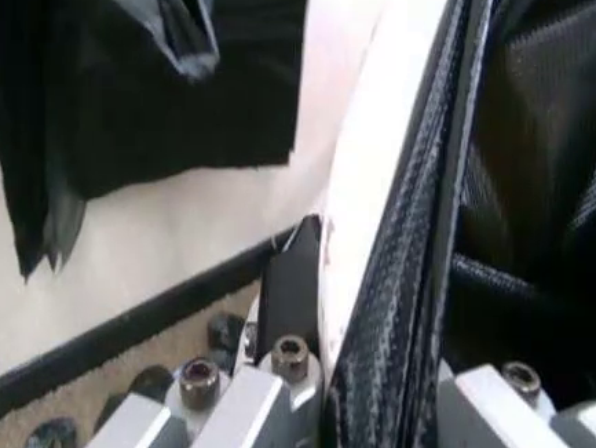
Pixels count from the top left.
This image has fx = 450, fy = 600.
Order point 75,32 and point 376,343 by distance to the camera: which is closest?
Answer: Going with point 376,343.
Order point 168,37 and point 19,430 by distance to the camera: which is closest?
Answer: Going with point 168,37.
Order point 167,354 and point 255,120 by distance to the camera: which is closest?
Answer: Going with point 255,120.
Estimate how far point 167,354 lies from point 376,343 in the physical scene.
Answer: Around 56.8 centimeters.
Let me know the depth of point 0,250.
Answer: Depth: 41.4 centimeters.
